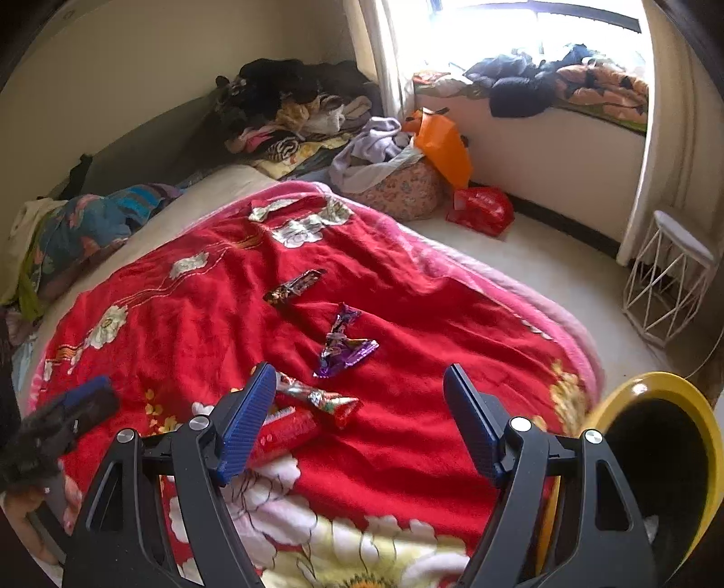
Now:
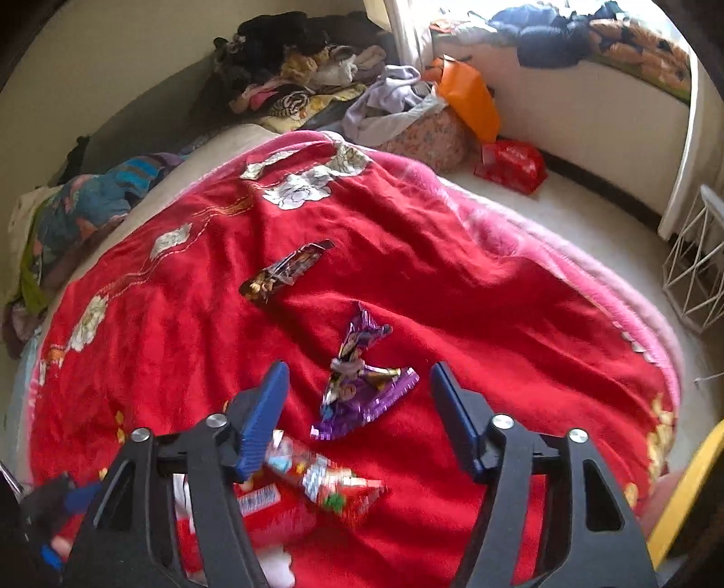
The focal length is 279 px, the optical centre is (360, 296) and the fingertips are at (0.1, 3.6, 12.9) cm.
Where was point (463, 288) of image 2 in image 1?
[408, 297]
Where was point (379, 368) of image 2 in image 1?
[355, 339]
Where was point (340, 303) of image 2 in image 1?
[331, 306]
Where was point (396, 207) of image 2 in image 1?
[368, 248]
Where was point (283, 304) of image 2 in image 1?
[294, 306]
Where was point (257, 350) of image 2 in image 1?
[275, 336]
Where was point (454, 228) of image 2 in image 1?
[405, 261]
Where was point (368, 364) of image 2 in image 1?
[348, 337]
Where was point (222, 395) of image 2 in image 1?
[251, 364]
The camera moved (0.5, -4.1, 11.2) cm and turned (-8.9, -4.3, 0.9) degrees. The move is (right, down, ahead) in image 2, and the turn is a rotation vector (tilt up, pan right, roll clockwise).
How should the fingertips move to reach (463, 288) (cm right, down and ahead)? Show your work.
Match in image 1: (408, 297)
Lens distortion: small
Without the rotation = (408, 297) rotated by (8.9, 4.3, -0.9) degrees = (430, 252)
Shift in y = 252 - 288 = -36 px
Pixels from centre = 252 - 296 = -44 px
Depth = (focal length * move down - pixels from centre * move ahead) / shift = (279 * (-4.1) - (-44) * 11.2) / (-36) = (-1143.9 - (-492.8)) / (-36) = -651.1 / (-36) = 18.1 cm
Right of the camera ~ 7.0 cm
Down from the camera ~ -0.5 cm
Offset = (right, down, depth) - fingertips = (7.0, -0.5, 18.1) - (0.1, 3.6, 12.9) = (6.9, -4.1, 5.2) cm
Between the fingers? no
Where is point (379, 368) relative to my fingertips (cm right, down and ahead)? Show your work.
Match in image 1: (355, 339)
Lens distortion: small
Without the rotation = (355, 339) rotated by (8.9, 4.3, -0.9) degrees = (376, 295)
Shift in y = 295 - 368 = -73 px
Pixels from centre = 295 - 296 = -1 px
Depth = (focal length * move down - pixels from centre * move ahead) / shift = (279 * (-4.1) - (-1) * 11.2) / (-73) = (-1143.9 - (-11.2)) / (-73) = -1132.7 / (-73) = 15.5 cm
Right of the camera = (x - centre x) * depth / focal length = (379 - 360) * 15.5 / 279 = 1.1 cm
Down from the camera = (y - centre y) * depth / focal length = (368 - 296) * 15.5 / 279 = 4.0 cm
Offset = (right, down, depth) - fingertips = (1.1, 4.0, 15.5) - (0.1, 3.6, 12.9) = (1.0, 0.4, 2.6) cm
Between the fingers? no
